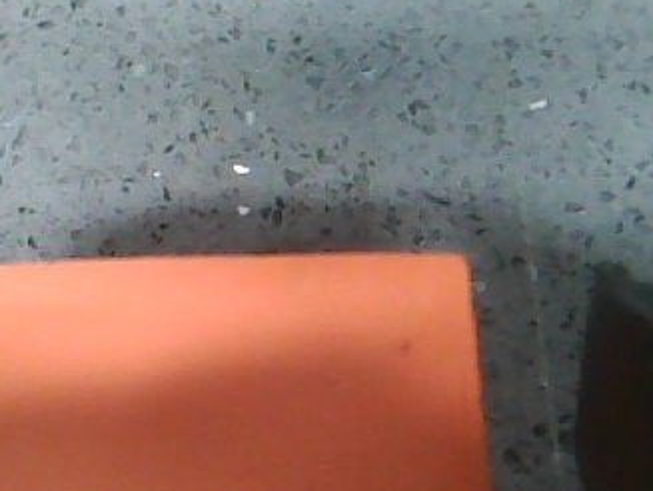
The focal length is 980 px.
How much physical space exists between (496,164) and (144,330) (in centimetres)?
9.3

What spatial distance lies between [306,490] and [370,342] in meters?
0.018

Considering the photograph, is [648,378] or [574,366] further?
[574,366]

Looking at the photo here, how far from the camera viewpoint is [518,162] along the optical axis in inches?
7.41

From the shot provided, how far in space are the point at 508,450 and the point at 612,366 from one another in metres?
0.081

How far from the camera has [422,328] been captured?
0.120 m

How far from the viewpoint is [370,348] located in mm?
119

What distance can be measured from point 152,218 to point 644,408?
0.104 meters

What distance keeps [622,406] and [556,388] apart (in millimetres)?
83

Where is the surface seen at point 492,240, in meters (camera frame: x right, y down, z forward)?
(0.030, -0.001, 0.185)

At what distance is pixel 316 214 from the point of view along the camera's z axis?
0.597ft

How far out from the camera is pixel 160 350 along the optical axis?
0.116 metres

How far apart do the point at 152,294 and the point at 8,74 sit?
0.273ft

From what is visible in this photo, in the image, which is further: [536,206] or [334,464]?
[536,206]

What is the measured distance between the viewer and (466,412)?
0.391ft

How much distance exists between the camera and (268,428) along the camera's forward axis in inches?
4.56

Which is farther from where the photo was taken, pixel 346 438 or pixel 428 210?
pixel 428 210

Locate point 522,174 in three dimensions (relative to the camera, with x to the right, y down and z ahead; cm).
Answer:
(3.7, -1.4, 18.8)

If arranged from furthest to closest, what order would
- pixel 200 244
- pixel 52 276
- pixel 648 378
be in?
pixel 200 244 → pixel 52 276 → pixel 648 378

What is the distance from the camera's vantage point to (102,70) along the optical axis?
182mm

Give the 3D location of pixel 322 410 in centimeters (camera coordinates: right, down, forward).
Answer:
(-0.1, 1.9, 11.7)

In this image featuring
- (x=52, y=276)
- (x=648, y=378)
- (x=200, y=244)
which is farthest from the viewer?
(x=200, y=244)

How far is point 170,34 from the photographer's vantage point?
185 mm
